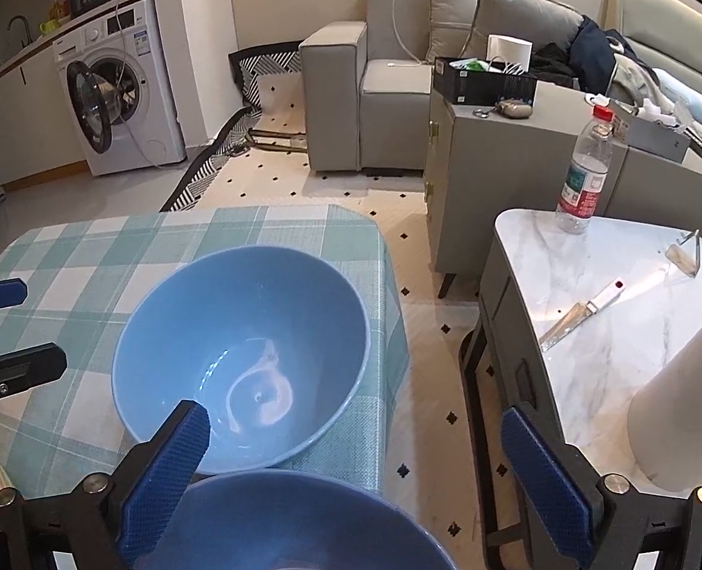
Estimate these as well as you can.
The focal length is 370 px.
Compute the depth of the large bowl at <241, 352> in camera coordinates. Its depth is about 284 millimetres.
